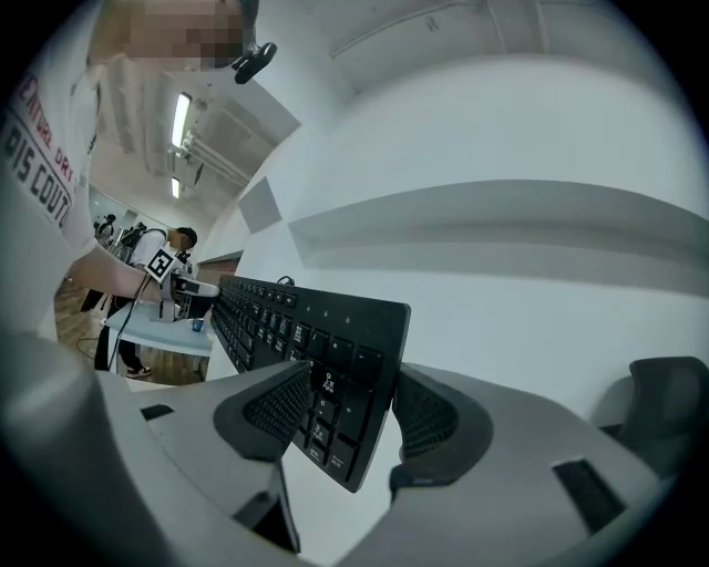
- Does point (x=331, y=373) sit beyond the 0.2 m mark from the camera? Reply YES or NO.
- NO
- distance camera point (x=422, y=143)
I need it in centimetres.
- 40.8 cm
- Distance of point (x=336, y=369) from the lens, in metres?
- 0.100 m
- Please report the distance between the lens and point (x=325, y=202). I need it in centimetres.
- 57.0 cm
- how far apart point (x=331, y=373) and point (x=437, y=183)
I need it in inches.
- 16.8 in
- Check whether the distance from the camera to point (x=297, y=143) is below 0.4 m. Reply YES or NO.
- NO
